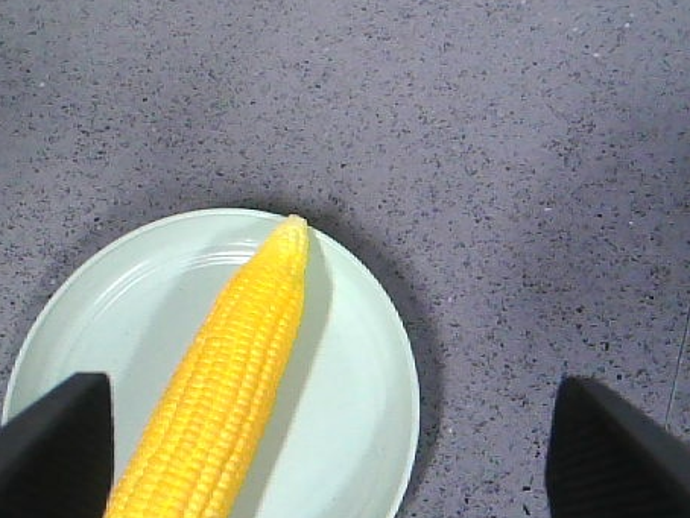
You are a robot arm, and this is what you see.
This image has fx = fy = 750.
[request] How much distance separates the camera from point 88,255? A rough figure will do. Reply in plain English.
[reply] Looking through the camera, point 88,255 is about 0.41 meters away.
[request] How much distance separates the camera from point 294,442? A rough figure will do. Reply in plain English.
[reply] Looking through the camera, point 294,442 is about 0.36 meters away.
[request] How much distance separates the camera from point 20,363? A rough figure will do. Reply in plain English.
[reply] Looking through the camera, point 20,363 is about 0.37 meters away.
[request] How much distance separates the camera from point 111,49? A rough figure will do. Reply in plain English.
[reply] Looking through the camera, point 111,49 is about 0.46 meters away.
